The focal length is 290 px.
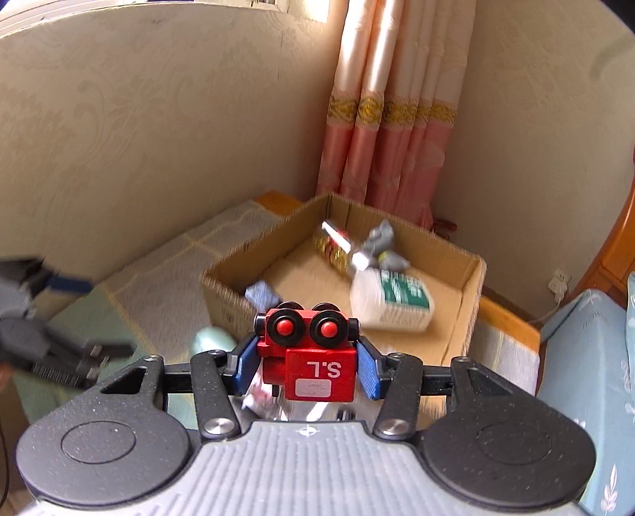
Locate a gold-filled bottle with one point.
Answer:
[337,244]

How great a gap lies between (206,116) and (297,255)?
0.253m

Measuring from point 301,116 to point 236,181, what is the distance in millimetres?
196

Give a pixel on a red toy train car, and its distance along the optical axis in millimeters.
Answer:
[314,363], 114 millimeters

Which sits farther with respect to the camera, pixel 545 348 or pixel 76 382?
pixel 545 348

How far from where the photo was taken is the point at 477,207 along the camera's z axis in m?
1.032

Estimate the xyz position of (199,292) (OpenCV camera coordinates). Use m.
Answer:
(-0.136, 0.025, 0.358)

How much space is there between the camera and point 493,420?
5.1cm

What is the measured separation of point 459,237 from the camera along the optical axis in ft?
3.774

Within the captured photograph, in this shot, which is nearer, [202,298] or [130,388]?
[130,388]

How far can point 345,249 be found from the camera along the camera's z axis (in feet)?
1.205

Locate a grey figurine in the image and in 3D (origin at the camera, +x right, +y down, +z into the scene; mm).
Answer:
[383,242], at (98, -38, 374)

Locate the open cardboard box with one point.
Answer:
(470,286)

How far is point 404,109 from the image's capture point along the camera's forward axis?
1.751 ft

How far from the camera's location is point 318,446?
5.1cm

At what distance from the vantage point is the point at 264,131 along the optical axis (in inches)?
19.46

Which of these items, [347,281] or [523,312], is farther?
[523,312]

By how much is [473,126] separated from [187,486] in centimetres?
121.0

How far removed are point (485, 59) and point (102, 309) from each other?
1.280m

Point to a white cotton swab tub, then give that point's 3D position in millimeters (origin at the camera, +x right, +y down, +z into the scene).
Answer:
(391, 304), at (85, 32, 290)

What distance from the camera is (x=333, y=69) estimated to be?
52.9 centimetres

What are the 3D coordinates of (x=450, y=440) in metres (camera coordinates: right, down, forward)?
(0.029, 0.034, 0.048)
